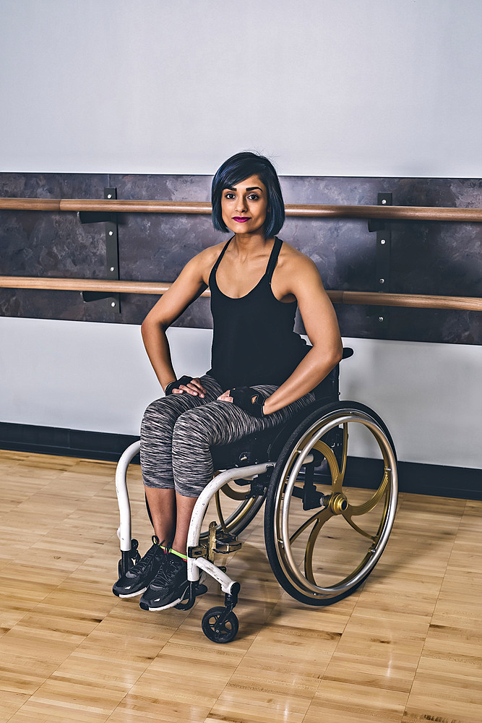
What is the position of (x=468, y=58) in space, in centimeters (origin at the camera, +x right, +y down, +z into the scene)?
(69, -92, 246)

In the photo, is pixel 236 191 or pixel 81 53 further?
pixel 81 53

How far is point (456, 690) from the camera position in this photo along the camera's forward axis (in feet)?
5.49

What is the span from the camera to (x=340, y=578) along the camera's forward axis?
215cm

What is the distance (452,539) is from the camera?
240 cm

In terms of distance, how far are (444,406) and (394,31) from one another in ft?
3.94

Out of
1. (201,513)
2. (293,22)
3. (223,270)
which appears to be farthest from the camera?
(293,22)

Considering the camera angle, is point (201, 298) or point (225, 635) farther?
point (201, 298)

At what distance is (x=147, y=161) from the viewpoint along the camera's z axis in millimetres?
2822

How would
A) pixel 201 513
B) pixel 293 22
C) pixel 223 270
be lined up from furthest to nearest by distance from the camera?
pixel 293 22
pixel 223 270
pixel 201 513

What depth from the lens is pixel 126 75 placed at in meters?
2.78

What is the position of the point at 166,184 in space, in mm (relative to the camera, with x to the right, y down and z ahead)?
(-257, -611, 2807)

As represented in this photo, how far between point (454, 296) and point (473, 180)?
364mm

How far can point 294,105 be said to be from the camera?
263cm

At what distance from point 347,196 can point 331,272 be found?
26 cm

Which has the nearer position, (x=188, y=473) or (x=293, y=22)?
(x=188, y=473)

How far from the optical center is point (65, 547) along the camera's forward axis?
2328mm

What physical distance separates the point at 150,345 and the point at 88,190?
0.93 metres

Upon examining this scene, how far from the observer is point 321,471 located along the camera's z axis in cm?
285

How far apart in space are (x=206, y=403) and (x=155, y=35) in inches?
54.0

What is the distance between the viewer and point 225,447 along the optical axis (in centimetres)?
193

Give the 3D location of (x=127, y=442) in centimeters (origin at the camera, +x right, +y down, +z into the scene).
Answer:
(-43, 30, 304)

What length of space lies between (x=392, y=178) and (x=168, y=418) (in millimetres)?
1152
